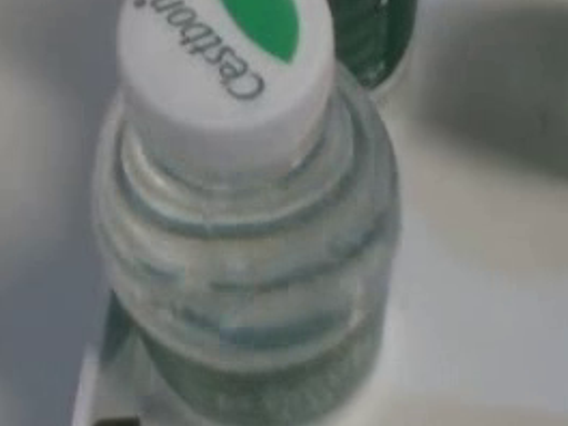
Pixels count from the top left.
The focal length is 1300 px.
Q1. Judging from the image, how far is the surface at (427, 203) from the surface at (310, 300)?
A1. about 6 inches

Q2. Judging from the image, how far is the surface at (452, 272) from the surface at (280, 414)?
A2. about 4 inches

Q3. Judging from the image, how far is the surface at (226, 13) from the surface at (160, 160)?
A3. about 1 inch

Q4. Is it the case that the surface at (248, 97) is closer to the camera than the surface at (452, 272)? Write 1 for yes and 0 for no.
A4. 1

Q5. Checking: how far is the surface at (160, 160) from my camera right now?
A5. about 8 inches

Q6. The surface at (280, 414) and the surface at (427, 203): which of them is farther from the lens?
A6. the surface at (427, 203)

